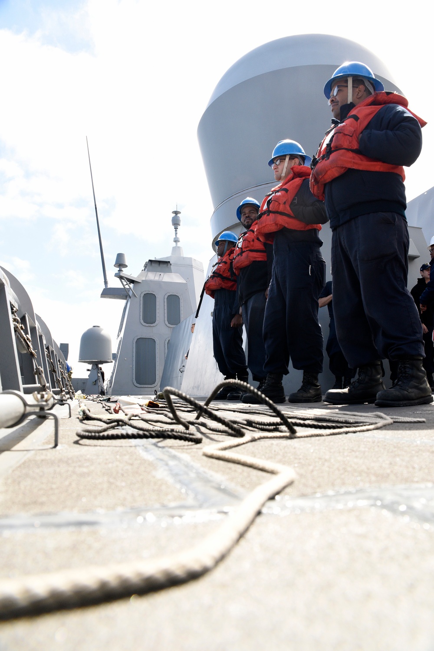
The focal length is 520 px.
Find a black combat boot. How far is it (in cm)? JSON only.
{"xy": [359, 387], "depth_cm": 269.6}
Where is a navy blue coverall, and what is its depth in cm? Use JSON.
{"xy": [376, 245], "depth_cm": 251.8}
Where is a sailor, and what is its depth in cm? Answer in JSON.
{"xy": [293, 277], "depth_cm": 324.9}
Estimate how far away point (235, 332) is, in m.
4.68
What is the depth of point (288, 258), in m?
3.31
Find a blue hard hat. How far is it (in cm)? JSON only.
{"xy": [353, 73], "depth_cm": 277.5}
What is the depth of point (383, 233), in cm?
252.1
